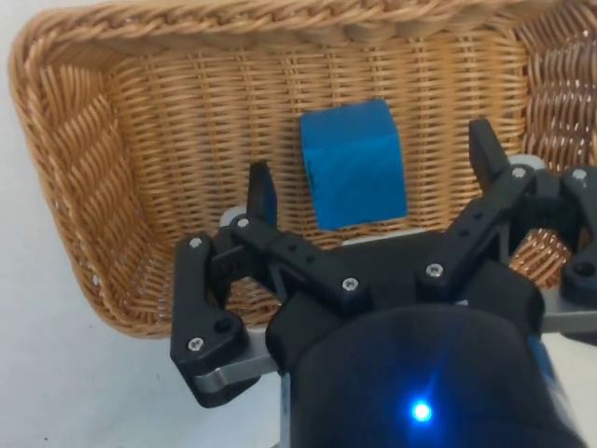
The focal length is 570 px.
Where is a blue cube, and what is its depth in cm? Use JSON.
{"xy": [353, 161], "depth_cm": 28.4}
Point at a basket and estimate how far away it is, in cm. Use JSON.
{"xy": [85, 139], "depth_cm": 30.7}
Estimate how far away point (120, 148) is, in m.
0.333
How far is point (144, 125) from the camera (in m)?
0.331
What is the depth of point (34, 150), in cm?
28.4
